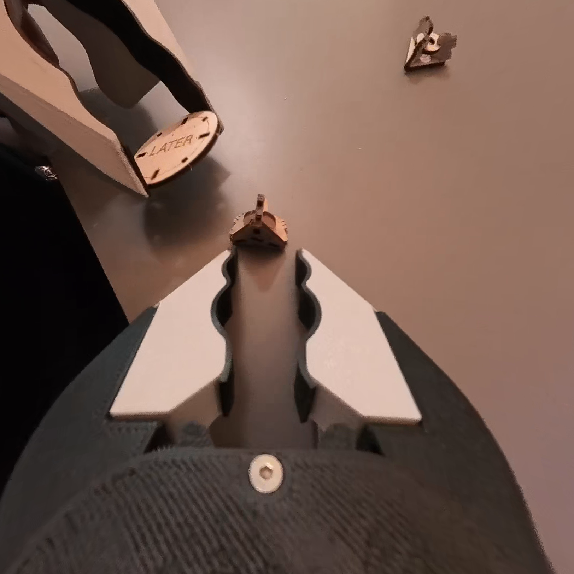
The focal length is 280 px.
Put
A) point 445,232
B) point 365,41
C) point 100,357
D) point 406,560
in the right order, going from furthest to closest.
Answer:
point 365,41
point 445,232
point 100,357
point 406,560

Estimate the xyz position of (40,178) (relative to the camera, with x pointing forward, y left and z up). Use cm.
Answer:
(15.6, 14.7, 6.5)

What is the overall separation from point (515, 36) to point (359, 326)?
272 mm

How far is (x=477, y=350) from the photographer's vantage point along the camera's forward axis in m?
0.156

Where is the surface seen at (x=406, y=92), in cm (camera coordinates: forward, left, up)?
(19.3, -7.9, 13.2)

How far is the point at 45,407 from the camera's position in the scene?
0.135 meters

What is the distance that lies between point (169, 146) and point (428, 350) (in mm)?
166

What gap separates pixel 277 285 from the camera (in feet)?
0.503

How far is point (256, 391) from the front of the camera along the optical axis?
14.0 cm

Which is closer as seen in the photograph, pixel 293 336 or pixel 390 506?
pixel 390 506

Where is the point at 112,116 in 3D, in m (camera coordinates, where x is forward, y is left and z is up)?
(0.167, 0.110, 0.108)

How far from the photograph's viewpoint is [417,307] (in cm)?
15.8

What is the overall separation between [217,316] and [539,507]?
0.555 ft

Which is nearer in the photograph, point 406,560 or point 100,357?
point 406,560

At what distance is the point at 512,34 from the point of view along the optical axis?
8.42 inches

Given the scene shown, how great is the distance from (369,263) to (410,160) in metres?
0.075

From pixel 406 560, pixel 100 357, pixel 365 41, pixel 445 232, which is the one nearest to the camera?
pixel 406 560

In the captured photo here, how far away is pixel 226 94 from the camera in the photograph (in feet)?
0.588

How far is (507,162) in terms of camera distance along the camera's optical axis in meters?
0.186

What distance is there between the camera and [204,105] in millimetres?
140

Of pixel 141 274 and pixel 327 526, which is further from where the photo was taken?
pixel 141 274

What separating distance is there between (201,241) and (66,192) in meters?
0.084

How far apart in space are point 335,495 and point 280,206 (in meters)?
0.142
